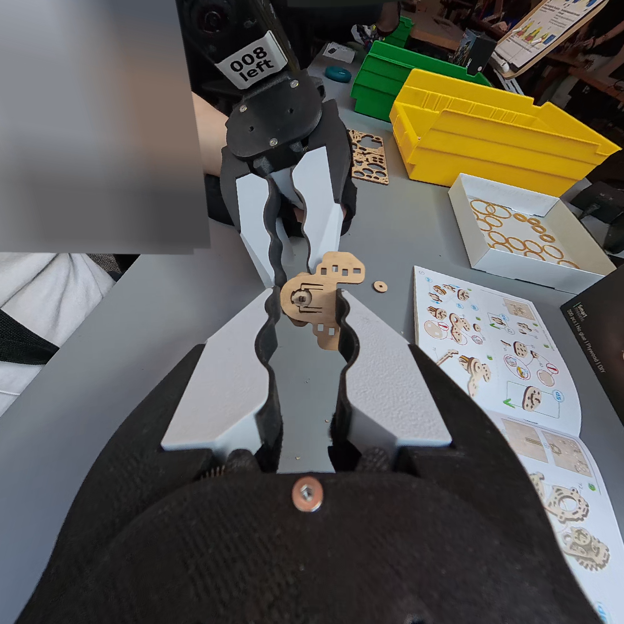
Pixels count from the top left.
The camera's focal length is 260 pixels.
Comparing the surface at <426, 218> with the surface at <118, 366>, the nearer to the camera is the surface at <118, 366>.
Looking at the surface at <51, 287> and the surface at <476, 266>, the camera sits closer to the surface at <51, 287>.
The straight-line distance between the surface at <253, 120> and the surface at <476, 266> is 29 cm.
